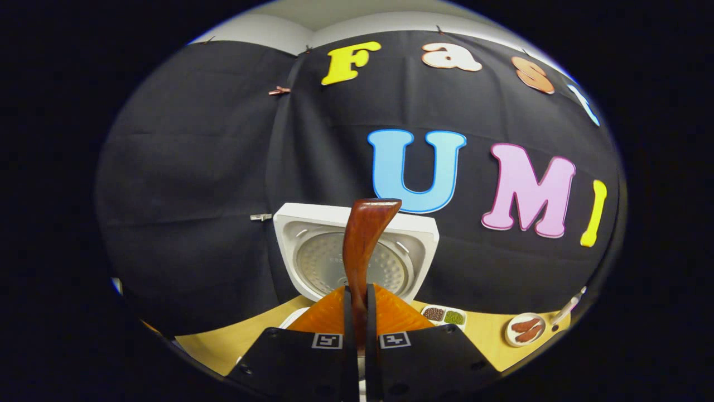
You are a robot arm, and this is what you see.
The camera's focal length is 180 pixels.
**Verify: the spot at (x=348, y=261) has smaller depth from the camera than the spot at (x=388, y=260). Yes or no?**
yes

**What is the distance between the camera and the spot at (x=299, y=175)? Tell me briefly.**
It's about 72.9 centimeters away.

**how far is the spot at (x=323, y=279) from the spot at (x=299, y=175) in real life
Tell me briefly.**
Close to 56.0 centimeters.

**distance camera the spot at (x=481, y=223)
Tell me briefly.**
Looks like 48.9 centimeters.

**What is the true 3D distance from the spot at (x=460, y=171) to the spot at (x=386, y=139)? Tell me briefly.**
Roughly 28.6 centimeters.

